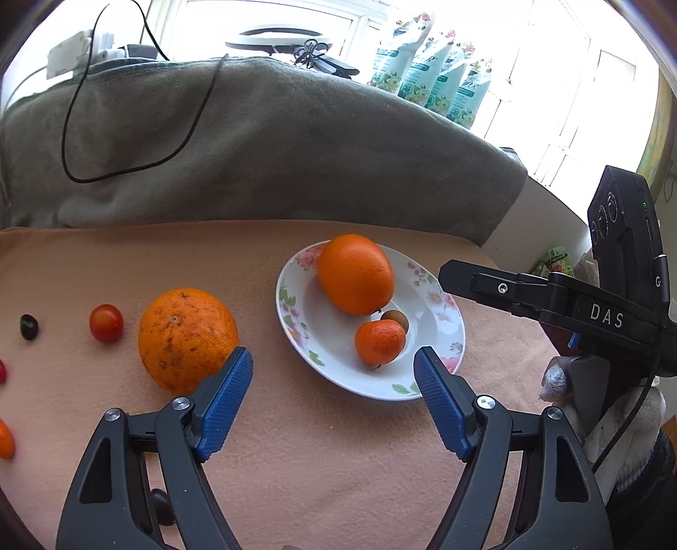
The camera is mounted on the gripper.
Which is at a greater distance from the camera, the spot at pixel x=262, y=152 or the spot at pixel x=186, y=348?
The spot at pixel x=262, y=152.
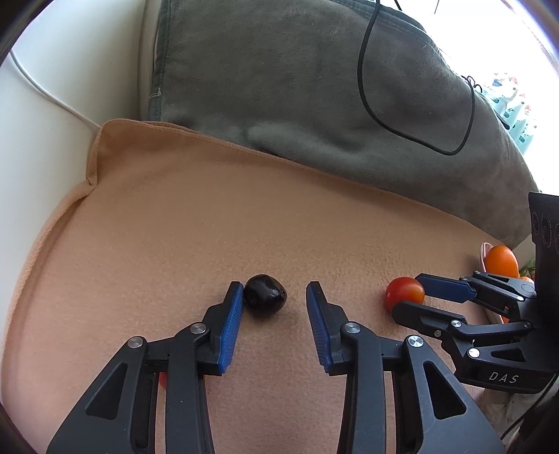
Which is at a greater distance from the camera, the spot at pixel x=354, y=95 or the spot at pixel x=355, y=395?
The spot at pixel x=354, y=95.
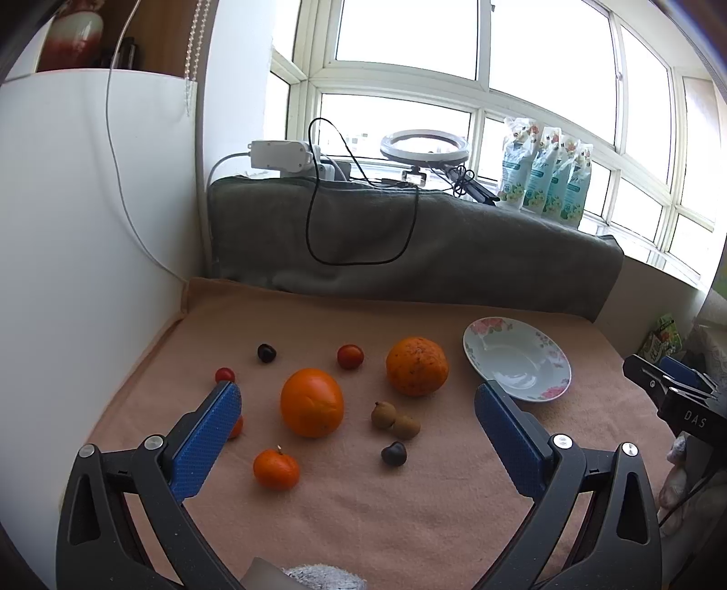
Which is at a greater distance from the camera, the spot at pixel x=574, y=284 or the spot at pixel x=591, y=373?
The spot at pixel x=574, y=284.
